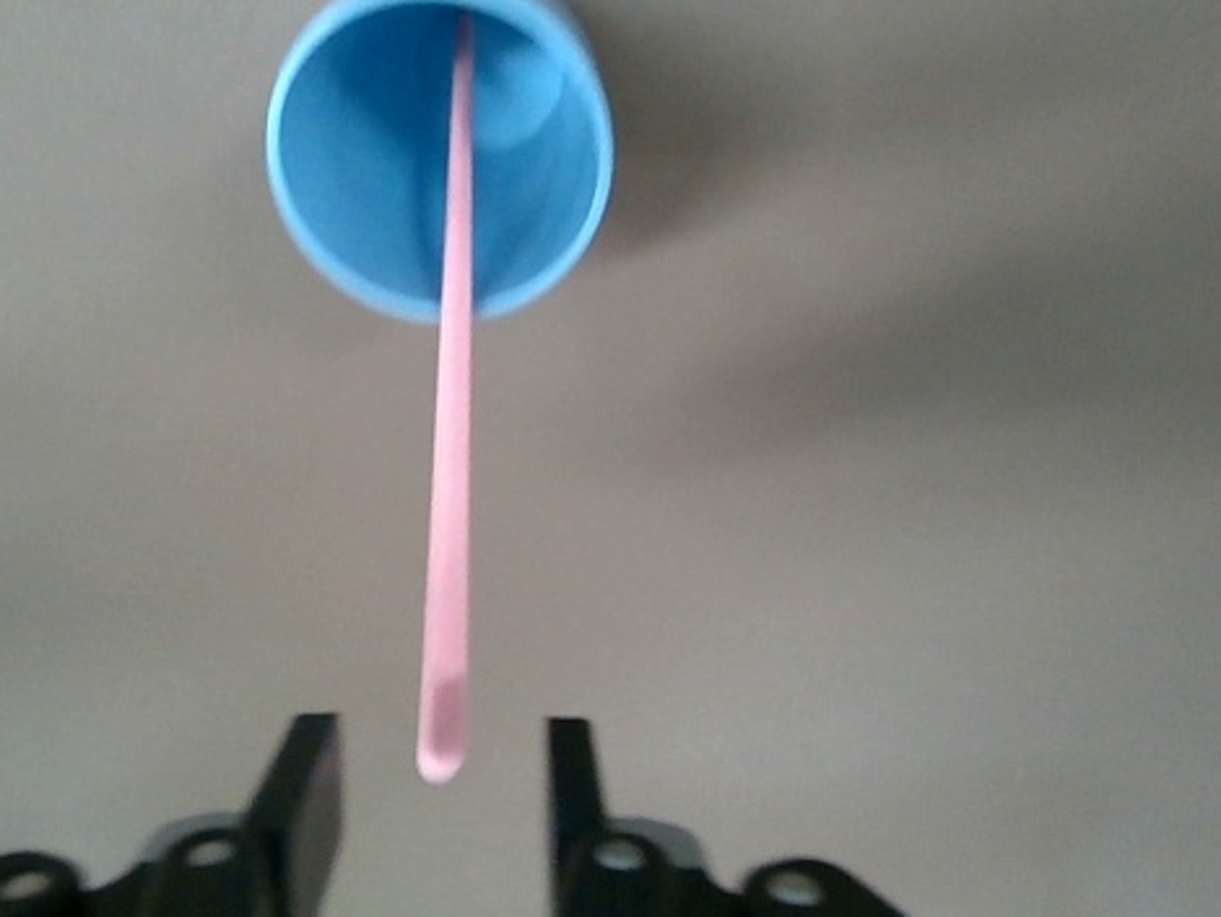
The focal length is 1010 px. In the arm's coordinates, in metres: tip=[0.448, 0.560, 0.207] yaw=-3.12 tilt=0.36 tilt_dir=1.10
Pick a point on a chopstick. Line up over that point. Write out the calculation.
Chopstick: at (448, 409)
Spot straight below the gripper: (578, 336)
Error right in the image: about -0.011 m
Error up in the image: about 0.037 m (as if seen from straight overhead; perspective puts the point's pixel below the landing spot)
Image right, in the arm's axes = (cos(yaw), sin(yaw)) = (cos(-3.12), sin(-3.12)) = (-1.000, -0.022)
Image up, in the arm's axes = (-sin(yaw), cos(yaw)) = (0.022, -1.000)
Move = error right * image right + error up * image up = -0.011 * (-1.000, -0.022) + 0.037 * (0.022, -1.000) = (0.012, -0.037) m
New position = tip + move = (0.448, 0.560) + (0.012, -0.037) = (0.460, 0.523) m
Distance to move = sqrt(0.012^2 + (-0.037)^2) = 0.039 m
Already lined up (within 0.02 m)? 0.039 >= 0.02, so no
